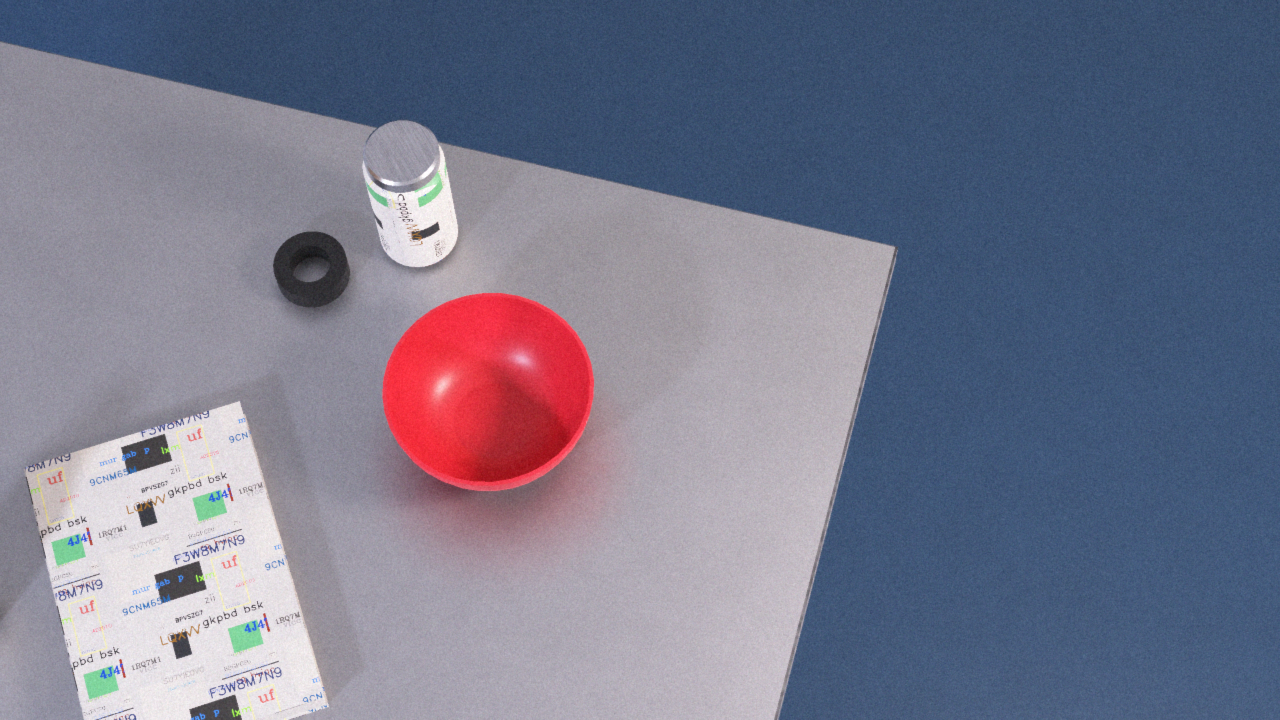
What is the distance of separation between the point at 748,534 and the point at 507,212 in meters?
0.334

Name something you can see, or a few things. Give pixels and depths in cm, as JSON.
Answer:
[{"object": "book", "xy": [174, 577], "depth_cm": 173.2}]

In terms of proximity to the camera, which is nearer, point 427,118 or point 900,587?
point 900,587

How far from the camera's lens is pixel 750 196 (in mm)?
2895

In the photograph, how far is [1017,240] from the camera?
2.862 meters

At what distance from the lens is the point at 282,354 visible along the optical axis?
1834 mm

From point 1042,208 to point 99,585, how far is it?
1.494m

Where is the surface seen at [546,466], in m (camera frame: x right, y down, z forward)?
(-0.068, 0.078, 1.719)

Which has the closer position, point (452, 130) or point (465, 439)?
point (465, 439)

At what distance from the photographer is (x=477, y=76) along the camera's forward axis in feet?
9.765

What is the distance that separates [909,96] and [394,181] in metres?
1.329

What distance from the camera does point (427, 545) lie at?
176.5cm

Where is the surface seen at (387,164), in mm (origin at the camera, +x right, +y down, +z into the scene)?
(-188, -145, 1750)

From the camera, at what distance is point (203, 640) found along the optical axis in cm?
171.1

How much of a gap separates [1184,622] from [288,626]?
128.2cm

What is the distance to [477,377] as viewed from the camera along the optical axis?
1.816m

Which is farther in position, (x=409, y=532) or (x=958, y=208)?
(x=958, y=208)

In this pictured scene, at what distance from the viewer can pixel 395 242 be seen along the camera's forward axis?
182.7cm
